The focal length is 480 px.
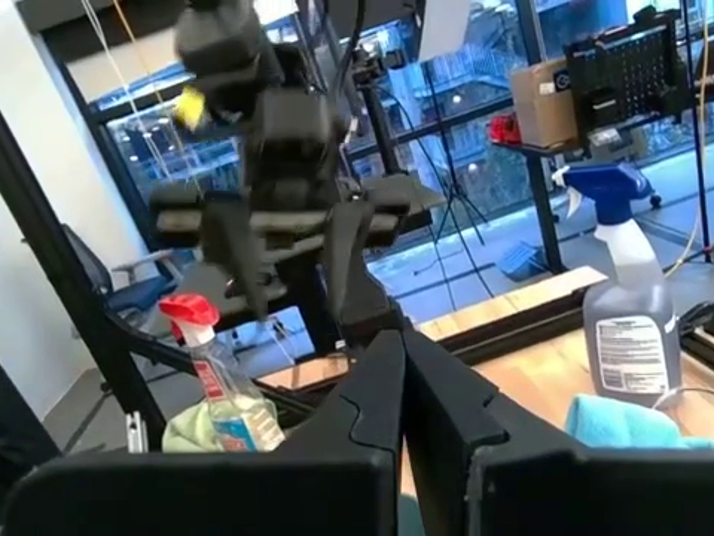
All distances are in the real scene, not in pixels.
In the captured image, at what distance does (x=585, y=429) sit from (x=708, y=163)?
4074mm

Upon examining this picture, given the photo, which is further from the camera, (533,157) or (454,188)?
(454,188)

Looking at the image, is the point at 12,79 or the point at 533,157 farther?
the point at 12,79

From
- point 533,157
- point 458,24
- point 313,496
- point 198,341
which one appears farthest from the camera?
point 458,24

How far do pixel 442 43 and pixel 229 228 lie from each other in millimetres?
3254

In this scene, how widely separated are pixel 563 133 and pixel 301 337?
1.849 meters

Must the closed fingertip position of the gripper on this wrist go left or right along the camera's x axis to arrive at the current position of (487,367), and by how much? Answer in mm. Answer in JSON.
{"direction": "right", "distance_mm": 182}

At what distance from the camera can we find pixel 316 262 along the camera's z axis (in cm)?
113.9

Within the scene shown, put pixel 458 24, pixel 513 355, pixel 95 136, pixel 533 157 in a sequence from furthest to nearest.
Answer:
pixel 95 136 > pixel 458 24 > pixel 533 157 > pixel 513 355

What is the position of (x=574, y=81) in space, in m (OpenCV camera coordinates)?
(0.959, -0.821, 2.100)

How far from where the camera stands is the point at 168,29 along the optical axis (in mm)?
3375

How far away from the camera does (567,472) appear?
0.038m

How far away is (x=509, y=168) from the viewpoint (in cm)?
371.4

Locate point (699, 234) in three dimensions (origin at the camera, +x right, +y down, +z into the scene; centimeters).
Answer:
(187.6, -18.3, 259.9)

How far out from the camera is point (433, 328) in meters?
0.871

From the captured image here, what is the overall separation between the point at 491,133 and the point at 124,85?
260.4 cm

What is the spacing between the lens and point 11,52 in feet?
10.385

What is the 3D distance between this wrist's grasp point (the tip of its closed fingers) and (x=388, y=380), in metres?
0.031

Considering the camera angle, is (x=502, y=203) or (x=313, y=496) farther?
(x=502, y=203)

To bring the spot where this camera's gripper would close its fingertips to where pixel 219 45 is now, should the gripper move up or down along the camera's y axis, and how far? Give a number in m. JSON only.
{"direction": "up", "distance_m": 0.168}

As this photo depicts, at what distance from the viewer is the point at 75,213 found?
3417 mm

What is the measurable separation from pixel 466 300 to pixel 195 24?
2.647 metres

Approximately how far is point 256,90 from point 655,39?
7.755 feet

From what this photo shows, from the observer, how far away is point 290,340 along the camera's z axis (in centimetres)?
300.4

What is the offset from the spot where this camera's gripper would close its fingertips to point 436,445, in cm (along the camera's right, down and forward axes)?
(0.1, 0.9, -3.4)

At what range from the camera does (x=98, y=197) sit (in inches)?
139.30

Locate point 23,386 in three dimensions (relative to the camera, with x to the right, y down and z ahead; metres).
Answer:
(-2.091, 0.741, 3.006)
